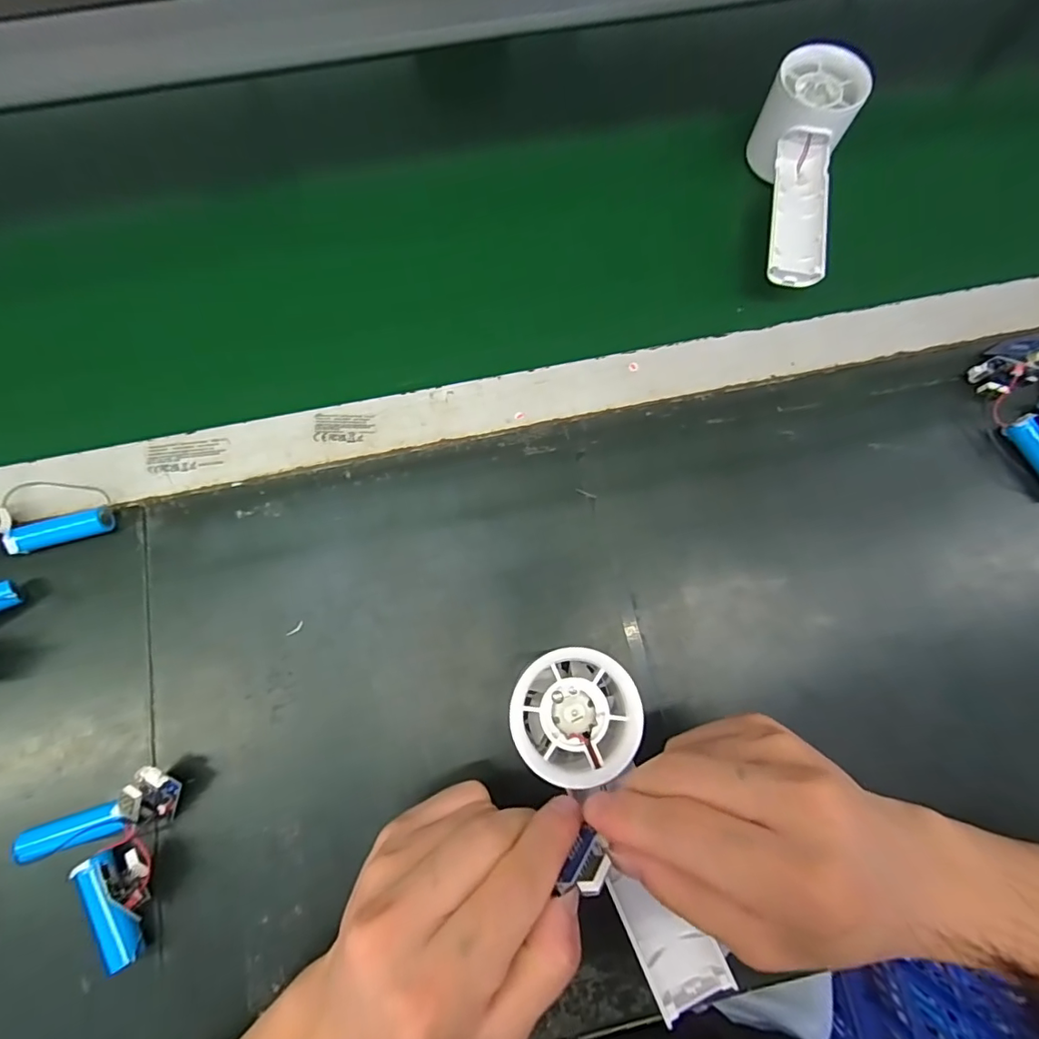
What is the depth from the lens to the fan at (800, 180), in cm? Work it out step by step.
Opposite edges: (831, 43), (770, 283)
Physical size across the line of sight ≈ 16.0 cm
Size in the image = √((831 − 770)² + (283 − 43)²) = 248 px
Focal length ≈ 510 px
Distance = focal length × physical size / size in the image = 510 × 16.0 / 248 = 32.9 cm
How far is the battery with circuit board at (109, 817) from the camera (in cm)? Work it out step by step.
Opposite edges: (13, 842), (182, 790)
Physical size across the line of sight ≈ 8.6 cm
Size in the image = √((182 − 13)² + (842 − 790)²) = 177 px
Distance = focal length × physical size / size in the image = 510 × 8.6 / 177 = 24.8 cm
